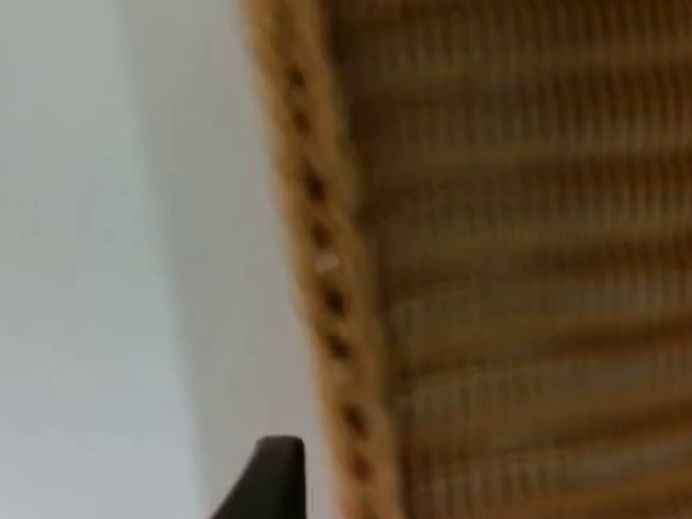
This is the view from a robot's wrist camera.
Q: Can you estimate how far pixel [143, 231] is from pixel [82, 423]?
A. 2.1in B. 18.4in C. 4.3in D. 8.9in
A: A.
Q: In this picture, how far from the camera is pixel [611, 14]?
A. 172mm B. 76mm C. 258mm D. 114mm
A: C.
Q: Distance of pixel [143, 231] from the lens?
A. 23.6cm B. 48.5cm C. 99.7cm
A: A.
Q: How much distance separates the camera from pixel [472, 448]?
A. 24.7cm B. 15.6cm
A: A.
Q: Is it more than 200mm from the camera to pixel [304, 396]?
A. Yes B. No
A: A.
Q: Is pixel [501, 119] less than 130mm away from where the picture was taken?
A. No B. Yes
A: A.
